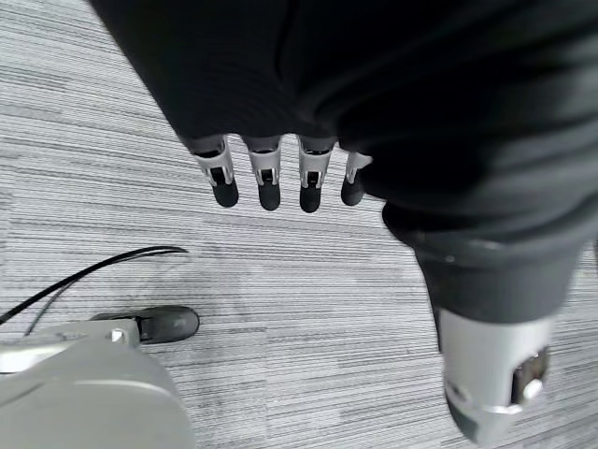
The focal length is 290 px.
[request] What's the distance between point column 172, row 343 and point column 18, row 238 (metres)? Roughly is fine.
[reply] 0.33 metres.
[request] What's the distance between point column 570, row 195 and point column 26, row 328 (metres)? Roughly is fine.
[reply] 0.72 metres.
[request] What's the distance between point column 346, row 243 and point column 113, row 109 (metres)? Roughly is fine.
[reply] 0.59 metres.
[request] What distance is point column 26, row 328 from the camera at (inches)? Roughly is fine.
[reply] 20 inches.
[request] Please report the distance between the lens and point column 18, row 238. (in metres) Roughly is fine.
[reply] 0.52 metres.
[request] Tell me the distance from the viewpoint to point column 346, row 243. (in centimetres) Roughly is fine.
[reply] 74 centimetres.
